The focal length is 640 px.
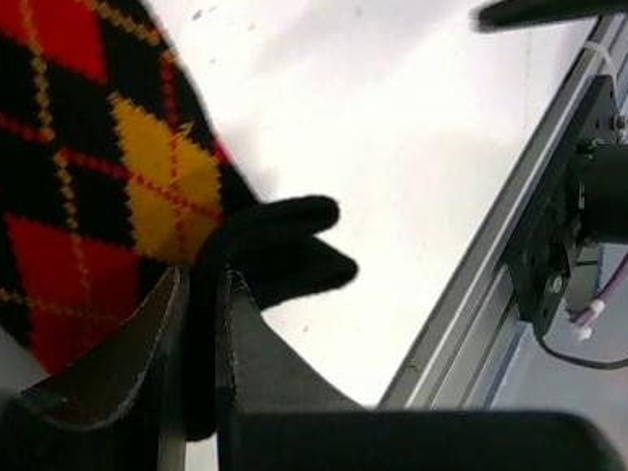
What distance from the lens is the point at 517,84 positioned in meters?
0.363

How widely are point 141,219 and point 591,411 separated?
467 millimetres

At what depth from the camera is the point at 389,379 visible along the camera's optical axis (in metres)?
0.272

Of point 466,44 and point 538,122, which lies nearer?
point 466,44

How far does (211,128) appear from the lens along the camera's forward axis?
173 millimetres

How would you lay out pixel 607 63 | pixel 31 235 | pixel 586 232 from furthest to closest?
pixel 607 63, pixel 586 232, pixel 31 235

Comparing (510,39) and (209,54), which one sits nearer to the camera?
(209,54)

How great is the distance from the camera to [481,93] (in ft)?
1.070

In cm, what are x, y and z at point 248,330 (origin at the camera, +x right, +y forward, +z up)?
(-1.1, 10.2, -1.5)

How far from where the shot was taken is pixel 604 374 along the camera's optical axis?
0.546 m

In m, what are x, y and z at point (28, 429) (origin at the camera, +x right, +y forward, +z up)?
(-0.017, 0.035, -0.011)

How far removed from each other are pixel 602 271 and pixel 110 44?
1.486 feet

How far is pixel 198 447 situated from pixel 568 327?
451 mm

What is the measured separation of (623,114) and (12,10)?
0.512 meters

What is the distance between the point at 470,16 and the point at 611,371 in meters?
0.369

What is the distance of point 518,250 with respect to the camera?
0.354 meters

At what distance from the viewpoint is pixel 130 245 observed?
6.08 inches

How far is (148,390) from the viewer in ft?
0.253

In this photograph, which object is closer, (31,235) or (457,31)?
(31,235)

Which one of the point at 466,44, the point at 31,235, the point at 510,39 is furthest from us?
the point at 510,39

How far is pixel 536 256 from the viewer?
0.368 meters

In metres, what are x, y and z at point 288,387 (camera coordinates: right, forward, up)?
(-0.003, 0.081, -0.019)

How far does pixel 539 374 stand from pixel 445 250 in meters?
0.149
